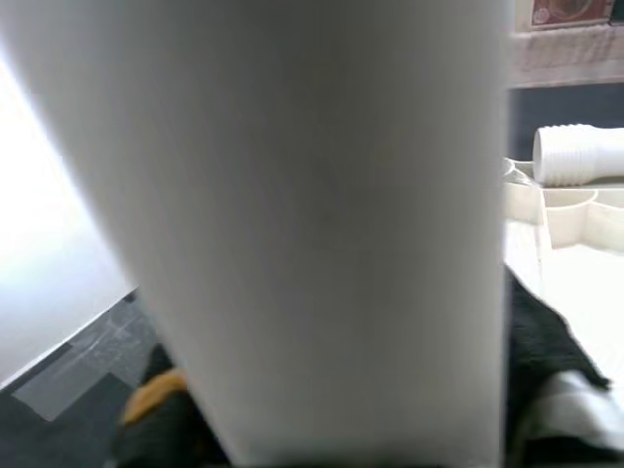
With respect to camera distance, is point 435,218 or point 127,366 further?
point 127,366

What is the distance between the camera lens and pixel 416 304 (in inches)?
2.01

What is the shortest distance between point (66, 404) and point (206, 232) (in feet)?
0.991

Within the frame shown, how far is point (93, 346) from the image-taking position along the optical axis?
1.031ft

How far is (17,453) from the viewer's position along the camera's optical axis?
0.806 feet

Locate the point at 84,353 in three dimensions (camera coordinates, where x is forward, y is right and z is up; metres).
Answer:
(0.309, -0.184, -0.097)

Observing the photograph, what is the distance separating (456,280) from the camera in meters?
0.051

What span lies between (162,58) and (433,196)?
0.105 ft

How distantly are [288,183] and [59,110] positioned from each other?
0.091 ft

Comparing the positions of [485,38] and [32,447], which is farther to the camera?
[32,447]

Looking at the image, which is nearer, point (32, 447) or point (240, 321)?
point (240, 321)

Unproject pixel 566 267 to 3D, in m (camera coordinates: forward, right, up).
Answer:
(0.240, 0.154, -0.022)

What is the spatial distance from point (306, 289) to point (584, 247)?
0.849ft

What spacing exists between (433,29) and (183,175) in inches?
1.17

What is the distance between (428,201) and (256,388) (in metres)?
0.038

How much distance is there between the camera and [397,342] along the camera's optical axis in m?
0.054

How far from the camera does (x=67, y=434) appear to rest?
25.1 centimetres

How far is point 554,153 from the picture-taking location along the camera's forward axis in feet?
0.942

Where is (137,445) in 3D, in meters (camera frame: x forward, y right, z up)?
(0.063, -0.029, -0.035)

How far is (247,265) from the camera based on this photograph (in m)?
0.048

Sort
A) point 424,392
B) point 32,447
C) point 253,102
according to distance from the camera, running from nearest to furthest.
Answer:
point 253,102
point 424,392
point 32,447

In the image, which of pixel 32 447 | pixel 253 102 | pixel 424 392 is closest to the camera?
pixel 253 102

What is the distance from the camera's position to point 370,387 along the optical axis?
2.30 inches
